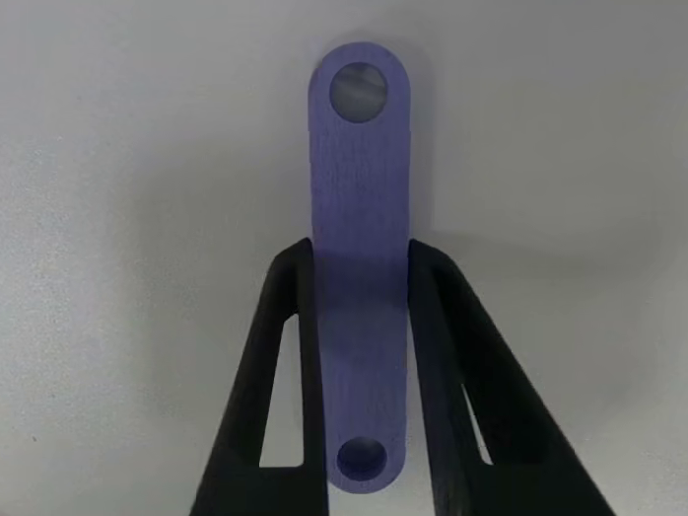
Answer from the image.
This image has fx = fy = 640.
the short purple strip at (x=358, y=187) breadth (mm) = 16
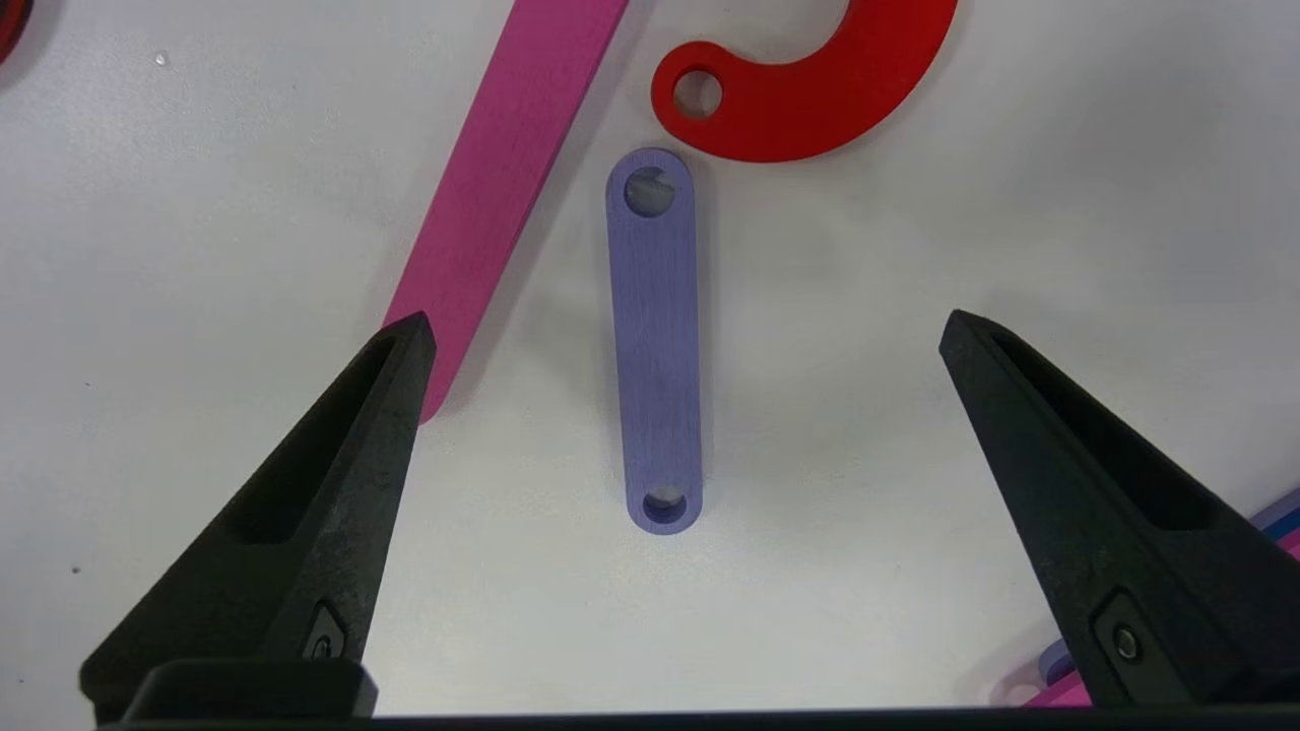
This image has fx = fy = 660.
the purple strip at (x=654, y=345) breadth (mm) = 18
